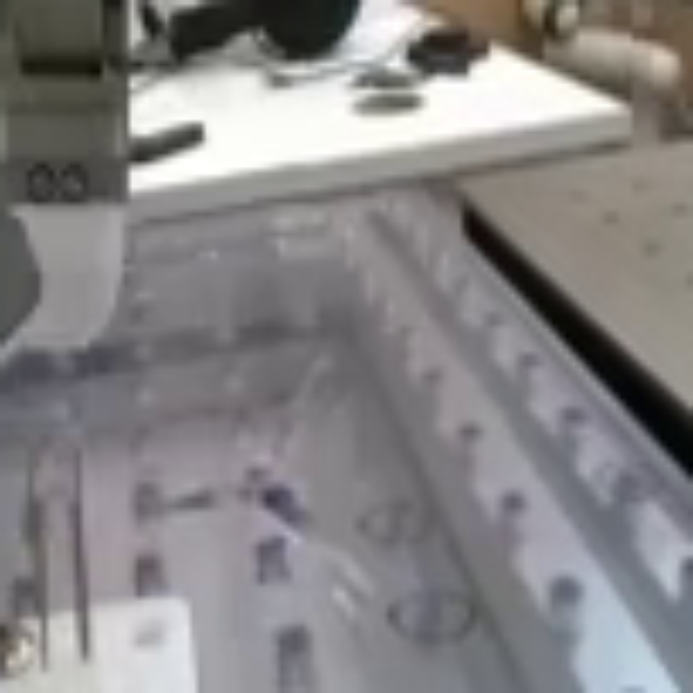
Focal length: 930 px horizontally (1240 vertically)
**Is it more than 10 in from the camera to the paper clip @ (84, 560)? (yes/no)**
No

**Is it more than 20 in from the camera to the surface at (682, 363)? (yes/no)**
No

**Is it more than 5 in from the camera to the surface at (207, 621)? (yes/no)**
Yes

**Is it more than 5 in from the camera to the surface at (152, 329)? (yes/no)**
Yes

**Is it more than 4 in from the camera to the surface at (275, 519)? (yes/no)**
Yes

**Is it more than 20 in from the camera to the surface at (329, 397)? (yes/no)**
No

